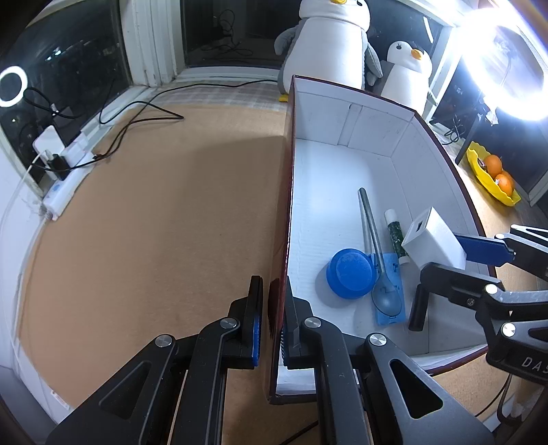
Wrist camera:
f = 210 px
Operator: Depth comparison between the spot at pixel (124,206) and the spot at pixel (141,70): which is farther?
Options: the spot at pixel (124,206) | the spot at pixel (141,70)
Robot: the spot at pixel (141,70)
Operator: So how far away from us is the spot at pixel (162,319) in this picture?
Options: 25 centimeters | 16 centimeters
Robot: 16 centimeters
Operator: Could you check if the spot at pixel (323,206) is closer to the camera than 17 centimeters?
Options: No | Yes
Robot: No
Operator: Of the spot at pixel (216,124) and the spot at pixel (97,271), which is a longer way from the camera?
Options: the spot at pixel (216,124) | the spot at pixel (97,271)
Robot: the spot at pixel (216,124)
Operator: How far from the camera would you say the spot at pixel (394,89) is?
Options: 31 centimeters | 63 centimeters
Robot: 31 centimeters
Operator: What is the distance between the spot at pixel (162,319) and the spot at pixel (97,271), measured point to point?
Options: 6 centimeters | 10 centimeters
Robot: 10 centimeters
